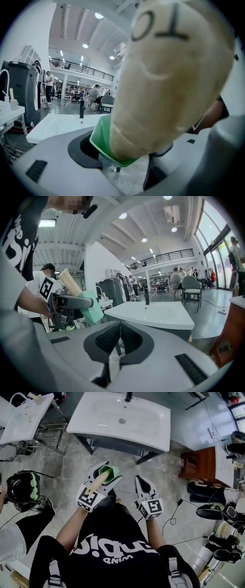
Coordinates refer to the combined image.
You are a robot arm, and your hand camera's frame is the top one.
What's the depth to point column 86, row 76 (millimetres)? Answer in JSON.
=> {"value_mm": 4656}
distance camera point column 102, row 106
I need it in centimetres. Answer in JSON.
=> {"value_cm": 178.8}
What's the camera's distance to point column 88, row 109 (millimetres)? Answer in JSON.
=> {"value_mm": 2532}
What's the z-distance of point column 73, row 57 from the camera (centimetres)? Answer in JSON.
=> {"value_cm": 362.9}
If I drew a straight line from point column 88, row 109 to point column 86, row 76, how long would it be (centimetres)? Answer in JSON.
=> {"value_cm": 369.4}
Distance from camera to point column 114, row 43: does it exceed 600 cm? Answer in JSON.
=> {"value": false}
